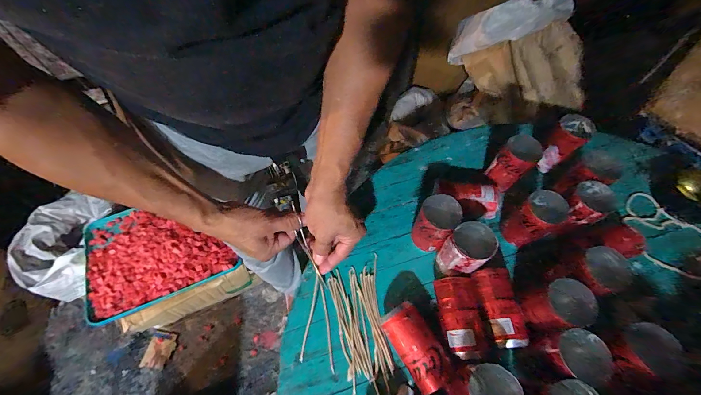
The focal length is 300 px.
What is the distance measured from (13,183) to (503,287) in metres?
1.76

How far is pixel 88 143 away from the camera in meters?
0.32

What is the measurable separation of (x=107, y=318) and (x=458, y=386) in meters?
0.98

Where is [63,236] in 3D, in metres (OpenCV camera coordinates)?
(-1.050, 0.142, 1.096)

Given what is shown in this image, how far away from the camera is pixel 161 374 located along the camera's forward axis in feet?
3.38

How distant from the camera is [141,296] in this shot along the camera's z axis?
887 mm

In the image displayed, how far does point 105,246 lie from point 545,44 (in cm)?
160.6

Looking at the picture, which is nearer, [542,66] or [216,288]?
[216,288]

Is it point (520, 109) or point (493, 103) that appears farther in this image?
point (493, 103)

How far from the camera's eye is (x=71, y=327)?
3.735ft

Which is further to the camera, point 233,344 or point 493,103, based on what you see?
point 493,103

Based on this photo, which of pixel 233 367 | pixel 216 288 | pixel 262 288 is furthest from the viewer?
pixel 262 288

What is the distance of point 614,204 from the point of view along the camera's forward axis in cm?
50.0

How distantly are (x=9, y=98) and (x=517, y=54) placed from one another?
49.62 inches

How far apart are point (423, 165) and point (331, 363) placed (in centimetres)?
35.7

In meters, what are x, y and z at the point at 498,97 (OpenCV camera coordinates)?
(0.589, -0.399, 1.192)

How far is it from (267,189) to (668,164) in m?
0.78

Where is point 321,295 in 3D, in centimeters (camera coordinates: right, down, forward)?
(-4.2, 14.0, 43.0)

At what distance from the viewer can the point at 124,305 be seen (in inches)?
34.54

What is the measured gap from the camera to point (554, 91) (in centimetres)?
103.4

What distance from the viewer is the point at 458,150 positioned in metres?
0.57

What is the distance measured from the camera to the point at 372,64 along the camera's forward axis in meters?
0.36

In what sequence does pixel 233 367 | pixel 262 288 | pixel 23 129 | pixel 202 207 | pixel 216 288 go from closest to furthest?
pixel 23 129, pixel 202 207, pixel 216 288, pixel 233 367, pixel 262 288
